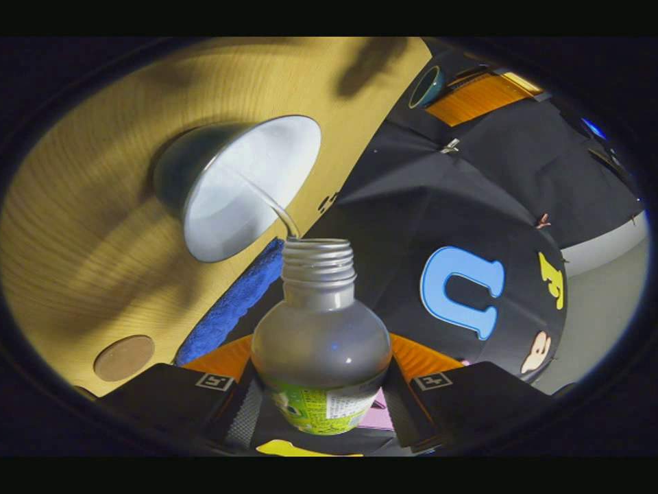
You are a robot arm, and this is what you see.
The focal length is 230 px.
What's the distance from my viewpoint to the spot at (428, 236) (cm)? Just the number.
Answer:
66.3
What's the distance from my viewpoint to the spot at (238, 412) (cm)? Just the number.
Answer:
6.0
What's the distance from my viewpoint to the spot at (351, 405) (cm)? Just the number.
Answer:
8.4
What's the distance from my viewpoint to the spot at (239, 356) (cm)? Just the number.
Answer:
9.7
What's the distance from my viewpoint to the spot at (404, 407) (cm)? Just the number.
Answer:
6.8
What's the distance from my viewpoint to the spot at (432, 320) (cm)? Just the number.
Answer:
57.4
